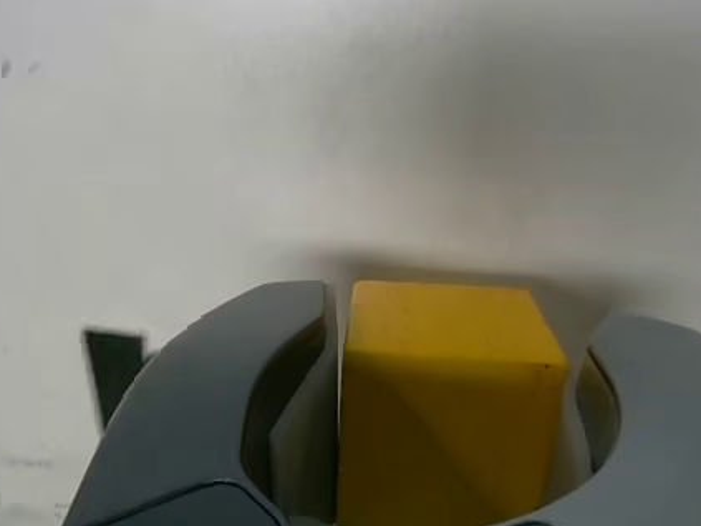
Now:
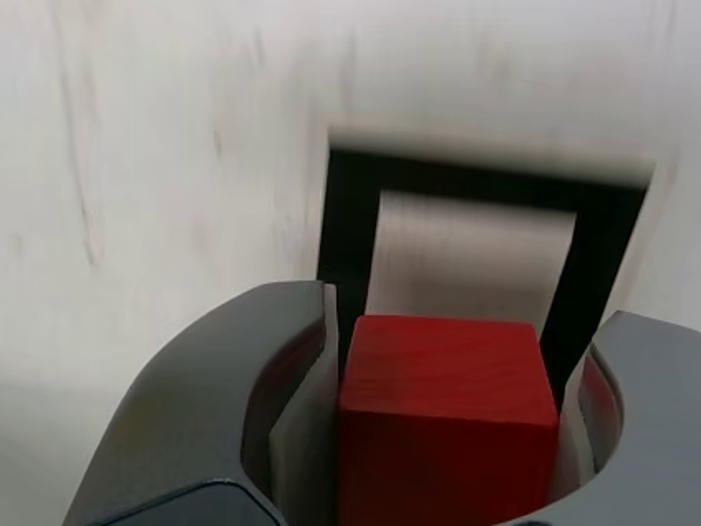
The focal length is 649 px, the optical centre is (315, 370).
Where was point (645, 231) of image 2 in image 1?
out of view
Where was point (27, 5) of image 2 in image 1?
hidden
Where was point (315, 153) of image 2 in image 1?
hidden
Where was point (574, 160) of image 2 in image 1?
out of view
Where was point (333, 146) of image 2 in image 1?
out of view
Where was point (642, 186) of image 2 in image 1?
out of view
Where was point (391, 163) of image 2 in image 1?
out of view
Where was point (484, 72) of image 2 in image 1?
out of view
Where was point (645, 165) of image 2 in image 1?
out of view
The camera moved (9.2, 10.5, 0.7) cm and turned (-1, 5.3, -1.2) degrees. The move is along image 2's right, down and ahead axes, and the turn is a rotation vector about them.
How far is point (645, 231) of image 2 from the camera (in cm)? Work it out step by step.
Same point in image 1: out of view, so can't triangulate
Depth ~ 19.8 cm
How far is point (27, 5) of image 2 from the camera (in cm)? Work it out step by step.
Same point in image 1: hidden, so can't triangulate
Depth ~ 17.8 cm
